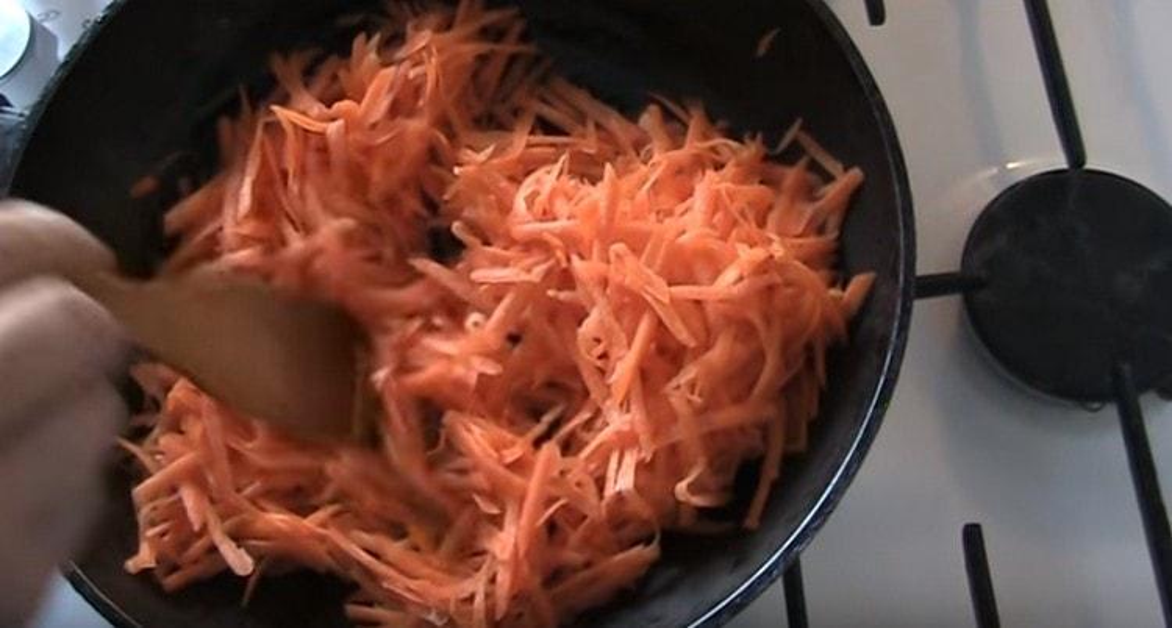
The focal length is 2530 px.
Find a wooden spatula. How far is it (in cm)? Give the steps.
Location: (249, 349)
Edge pixels: (71, 277), (377, 405)
Apparent span = √((377 - 71)² + (405 - 277)²) = 332 px
Real span ≈ 10.5 cm
Depth = focal length × real span / apparent span = 2530 × 10.5 / 332 = 80.0 cm
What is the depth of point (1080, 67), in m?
0.94
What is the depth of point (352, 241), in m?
0.90
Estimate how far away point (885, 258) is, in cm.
85.1
